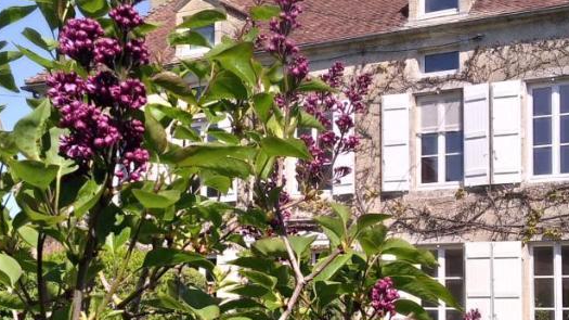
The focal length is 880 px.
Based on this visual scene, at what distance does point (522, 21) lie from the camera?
14.5 meters

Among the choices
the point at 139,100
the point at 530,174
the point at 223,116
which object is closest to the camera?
the point at 139,100

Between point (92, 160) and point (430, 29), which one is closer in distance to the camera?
point (92, 160)

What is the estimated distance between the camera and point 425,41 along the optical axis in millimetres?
15303

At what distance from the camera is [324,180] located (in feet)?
10.6

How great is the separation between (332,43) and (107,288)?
14.2 m

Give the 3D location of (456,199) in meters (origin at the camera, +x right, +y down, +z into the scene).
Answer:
(2.88, 0.66, 14.66)

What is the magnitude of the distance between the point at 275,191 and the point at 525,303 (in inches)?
495

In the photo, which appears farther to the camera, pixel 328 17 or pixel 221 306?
pixel 328 17

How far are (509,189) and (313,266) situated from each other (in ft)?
42.0

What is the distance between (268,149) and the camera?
1.54 metres

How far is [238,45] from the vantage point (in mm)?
1522

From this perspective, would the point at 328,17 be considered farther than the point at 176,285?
Yes

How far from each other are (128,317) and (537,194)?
12.8m

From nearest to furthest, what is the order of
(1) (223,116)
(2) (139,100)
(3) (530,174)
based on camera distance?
(2) (139,100), (1) (223,116), (3) (530,174)

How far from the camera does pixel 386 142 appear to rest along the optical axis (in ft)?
49.9

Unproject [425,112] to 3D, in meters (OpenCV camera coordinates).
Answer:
(2.44, -0.81, 15.33)

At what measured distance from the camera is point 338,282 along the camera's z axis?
6.06 ft

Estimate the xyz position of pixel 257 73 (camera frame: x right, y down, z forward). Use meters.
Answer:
(-0.05, -0.17, 1.72)

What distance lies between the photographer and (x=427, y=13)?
1547 centimetres

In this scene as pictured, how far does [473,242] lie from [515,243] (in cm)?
73

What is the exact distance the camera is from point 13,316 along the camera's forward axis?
189 cm

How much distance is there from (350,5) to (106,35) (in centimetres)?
1544
